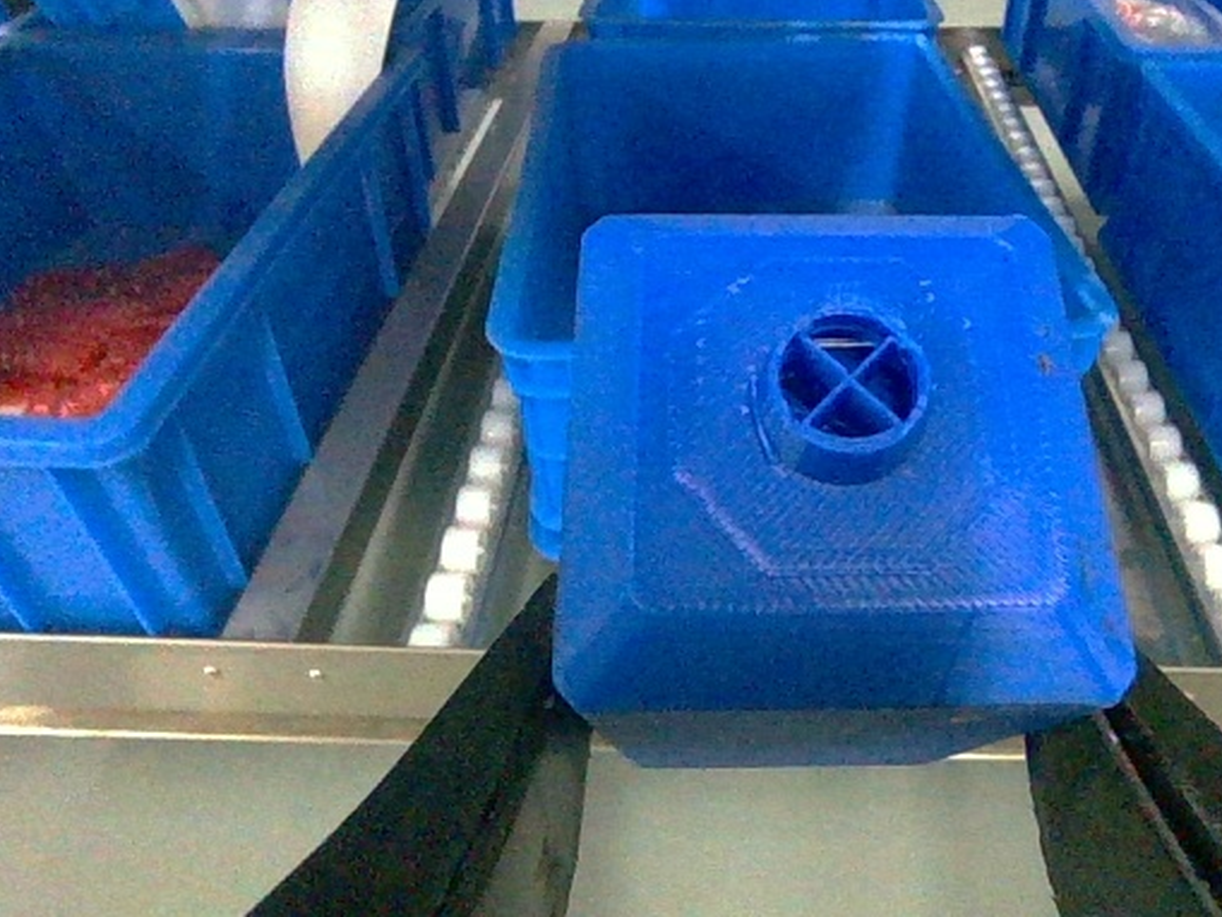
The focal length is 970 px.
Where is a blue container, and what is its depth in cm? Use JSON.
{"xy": [836, 514], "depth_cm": 7.2}
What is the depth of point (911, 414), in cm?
7.4
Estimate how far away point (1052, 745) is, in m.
0.080
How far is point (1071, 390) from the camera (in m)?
0.078
